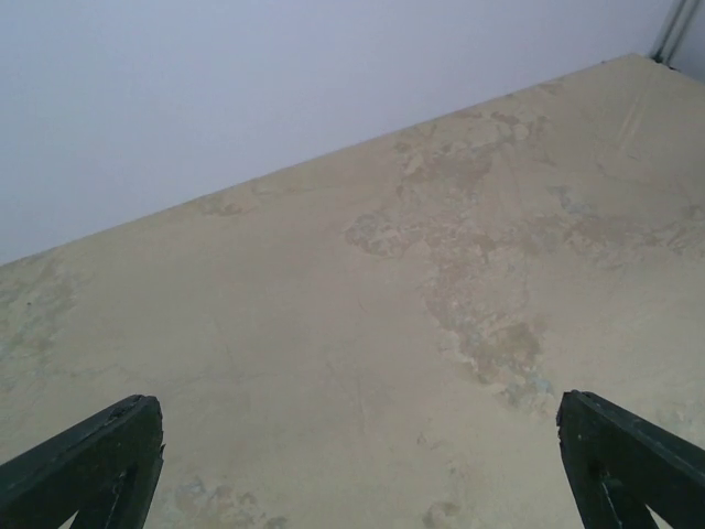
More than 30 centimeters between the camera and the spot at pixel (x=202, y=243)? Yes
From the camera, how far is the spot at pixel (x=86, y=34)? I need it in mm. Roughly 421 millimeters
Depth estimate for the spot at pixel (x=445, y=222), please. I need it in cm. Roughly 53.9 centimeters
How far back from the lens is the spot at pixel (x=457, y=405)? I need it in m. Roughly 0.391 meters
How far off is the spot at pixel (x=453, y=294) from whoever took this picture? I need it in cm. Roughly 46.9 centimeters
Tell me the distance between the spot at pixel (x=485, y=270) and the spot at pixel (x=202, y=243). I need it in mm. Roughly 349 millimeters
